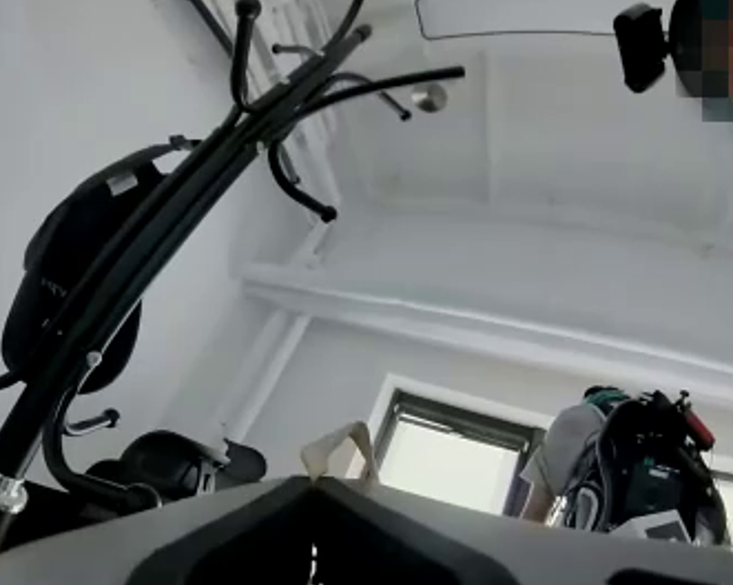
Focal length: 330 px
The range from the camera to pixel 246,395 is 1.9 metres.
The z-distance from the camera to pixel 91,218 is 0.3 metres.
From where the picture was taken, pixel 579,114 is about 1.8 metres away.
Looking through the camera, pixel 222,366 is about 2.0 metres away.
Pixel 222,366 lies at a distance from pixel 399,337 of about 1.2 metres.
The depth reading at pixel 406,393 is 2.2 metres.
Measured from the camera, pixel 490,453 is 1.9 metres away.
